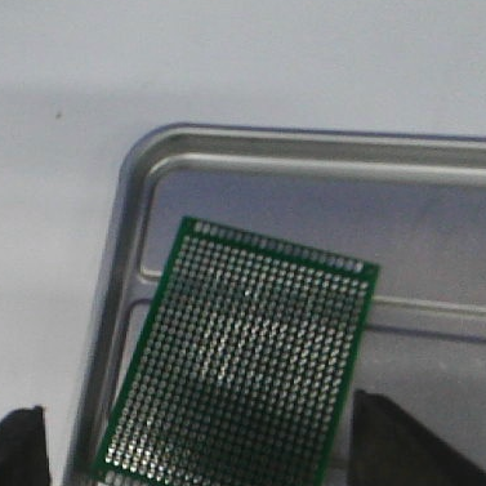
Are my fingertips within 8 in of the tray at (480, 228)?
Yes
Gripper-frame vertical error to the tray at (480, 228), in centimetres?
Up by 2.0 cm
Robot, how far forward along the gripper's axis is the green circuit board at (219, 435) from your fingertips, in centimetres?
About 4.8 cm
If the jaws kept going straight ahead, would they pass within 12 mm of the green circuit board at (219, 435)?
No
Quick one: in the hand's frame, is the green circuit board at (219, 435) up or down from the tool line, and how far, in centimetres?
Down by 3.0 cm
